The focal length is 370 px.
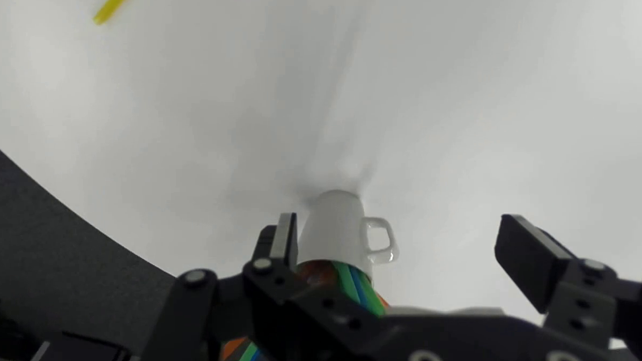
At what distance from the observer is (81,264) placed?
204.8cm

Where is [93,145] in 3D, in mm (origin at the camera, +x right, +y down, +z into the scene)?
(-263, -41, 425)

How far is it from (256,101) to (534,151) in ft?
0.910

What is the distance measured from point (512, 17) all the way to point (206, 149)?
1.038 feet

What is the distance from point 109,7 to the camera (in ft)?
1.036

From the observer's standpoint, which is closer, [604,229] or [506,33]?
[506,33]

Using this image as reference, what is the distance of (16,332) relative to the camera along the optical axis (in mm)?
2790

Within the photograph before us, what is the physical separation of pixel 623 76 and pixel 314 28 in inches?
10.17

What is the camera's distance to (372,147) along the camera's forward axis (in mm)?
380

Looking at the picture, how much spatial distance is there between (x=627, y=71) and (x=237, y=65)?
32.9 cm

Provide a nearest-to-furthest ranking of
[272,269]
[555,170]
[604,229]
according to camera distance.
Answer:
1. [272,269]
2. [555,170]
3. [604,229]

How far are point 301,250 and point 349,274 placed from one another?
54mm

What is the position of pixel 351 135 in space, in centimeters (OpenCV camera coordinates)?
(3.1, -4.6, 37.4)

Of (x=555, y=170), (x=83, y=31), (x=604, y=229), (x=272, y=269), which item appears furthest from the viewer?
(x=604, y=229)

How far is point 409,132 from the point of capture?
362 millimetres

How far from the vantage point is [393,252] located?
14.14 inches

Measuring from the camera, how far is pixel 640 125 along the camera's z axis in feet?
1.076

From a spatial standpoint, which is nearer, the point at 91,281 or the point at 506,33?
the point at 506,33

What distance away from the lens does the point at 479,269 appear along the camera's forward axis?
0.492 metres

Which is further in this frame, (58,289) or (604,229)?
(58,289)

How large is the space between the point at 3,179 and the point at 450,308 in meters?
1.958

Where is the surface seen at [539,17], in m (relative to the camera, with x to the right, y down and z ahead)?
(0.167, -0.125, 0.280)

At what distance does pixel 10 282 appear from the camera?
7.483 ft
